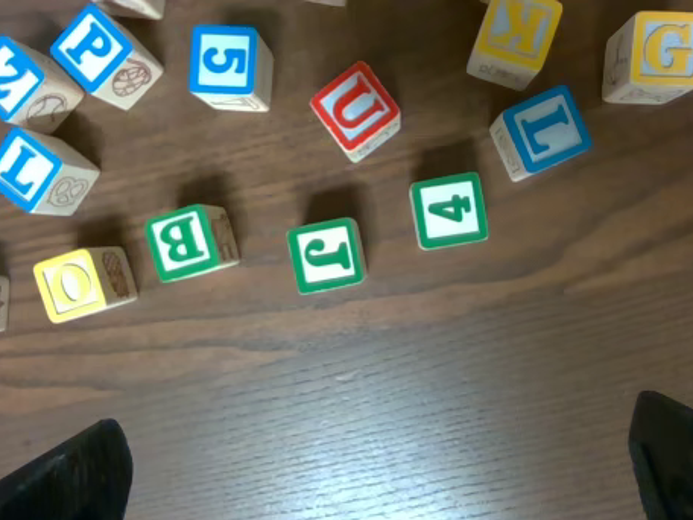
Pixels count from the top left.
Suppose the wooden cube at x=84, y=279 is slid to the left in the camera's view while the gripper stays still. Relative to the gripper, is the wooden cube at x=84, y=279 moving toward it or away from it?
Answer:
Away from it.
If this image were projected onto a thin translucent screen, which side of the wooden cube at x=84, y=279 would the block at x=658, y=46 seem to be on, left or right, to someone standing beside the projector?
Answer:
Right.
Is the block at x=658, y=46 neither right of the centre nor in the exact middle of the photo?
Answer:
No.
